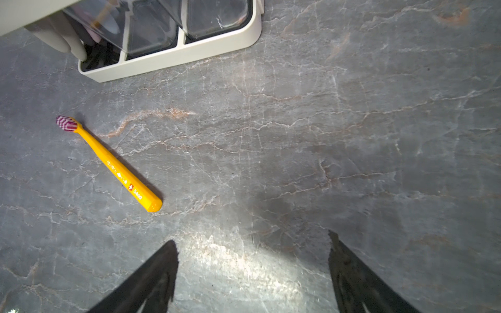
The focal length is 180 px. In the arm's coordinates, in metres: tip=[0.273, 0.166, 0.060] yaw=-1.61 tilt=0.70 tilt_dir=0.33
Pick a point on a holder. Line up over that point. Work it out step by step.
Holder: pixel (173, 58)
Where the gripper would land: (270, 230)
Gap right in the picture ≈ -0.099 m
Gap up in the picture ≈ 0.156 m
Picture right, in the arm's axes = (cos(yaw), sin(yaw)) = (cos(-1.61), sin(-1.61)) = (-0.039, -0.999)
Picture up, in the arm's axes = (-sin(yaw), cos(yaw)) = (0.999, -0.039)
Move = gap right × picture right + gap up × picture up = -0.099 × (-0.039, -0.999) + 0.156 × (0.999, -0.039) = (0.160, 0.093) m
Goal = tip + move = (0.273, 0.166) + (0.160, 0.093) = (0.433, 0.259) m
Distance to move = √(0.160² + 0.093²) = 0.185 m
Lined up to begin with (within 0.02 m)? 0.185 ≥ 0.02, so no
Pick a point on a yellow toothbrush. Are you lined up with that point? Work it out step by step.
Yellow toothbrush: pixel (114, 165)
Where the gripper would land: (270, 230)
Gap right in the picture ≈ -0.169 m
Gap up in the picture ≈ 0.053 m
Picture right, in the arm's axes = (cos(yaw), sin(yaw)) = (cos(-1.61), sin(-1.61)) = (-0.039, -0.999)
Picture up, in the arm's axes = (-sin(yaw), cos(yaw)) = (0.999, -0.039)
Move = gap right × picture right + gap up × picture up = -0.169 × (-0.039, -0.999) + 0.053 × (0.999, -0.039) = (0.060, 0.167) m
Goal = tip + move = (0.273, 0.166) + (0.060, 0.167) = (0.333, 0.333) m
Distance to move = √(0.060² + 0.167²) = 0.177 m
Lined up (within 0.02 m)? 0.177 ≥ 0.02, so no
